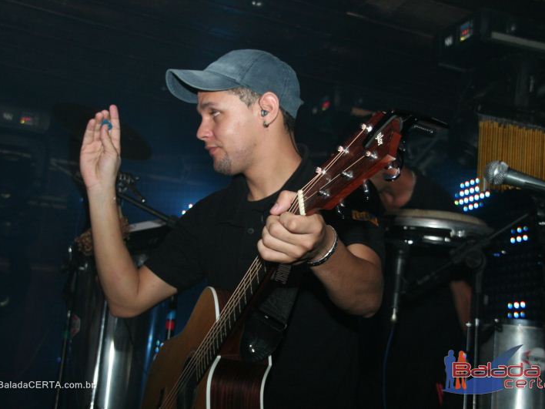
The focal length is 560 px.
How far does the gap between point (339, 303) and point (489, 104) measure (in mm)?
2811

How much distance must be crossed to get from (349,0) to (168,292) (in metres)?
3.38

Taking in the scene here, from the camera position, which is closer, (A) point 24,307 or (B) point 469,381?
(B) point 469,381

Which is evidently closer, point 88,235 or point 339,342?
point 339,342

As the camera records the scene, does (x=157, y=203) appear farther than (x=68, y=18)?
Yes

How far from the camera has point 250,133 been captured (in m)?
2.72

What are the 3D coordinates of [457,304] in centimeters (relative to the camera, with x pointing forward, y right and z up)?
(432, 141, -76)

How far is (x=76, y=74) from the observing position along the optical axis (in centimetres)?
681

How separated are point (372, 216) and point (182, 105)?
528cm

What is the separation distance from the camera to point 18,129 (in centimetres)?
721

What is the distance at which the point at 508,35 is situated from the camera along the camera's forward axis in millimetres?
4588

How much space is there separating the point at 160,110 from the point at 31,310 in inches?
127

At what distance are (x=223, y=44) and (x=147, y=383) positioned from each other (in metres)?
4.07

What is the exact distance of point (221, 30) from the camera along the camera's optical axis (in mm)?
5762

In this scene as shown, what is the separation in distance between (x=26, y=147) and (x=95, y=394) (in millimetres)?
4174

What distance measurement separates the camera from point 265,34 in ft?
18.9

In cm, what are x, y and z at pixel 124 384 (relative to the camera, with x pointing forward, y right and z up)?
(430, -113, -138)

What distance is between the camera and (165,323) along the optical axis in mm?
4390

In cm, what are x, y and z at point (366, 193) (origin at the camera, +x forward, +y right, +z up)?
(161, 27, 3)

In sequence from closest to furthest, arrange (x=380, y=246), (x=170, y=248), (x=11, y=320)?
(x=380, y=246) < (x=170, y=248) < (x=11, y=320)

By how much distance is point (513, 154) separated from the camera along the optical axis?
4.22 meters

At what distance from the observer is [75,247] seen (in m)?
4.69

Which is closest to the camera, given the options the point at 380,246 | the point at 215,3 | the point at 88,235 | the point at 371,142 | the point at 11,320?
the point at 371,142
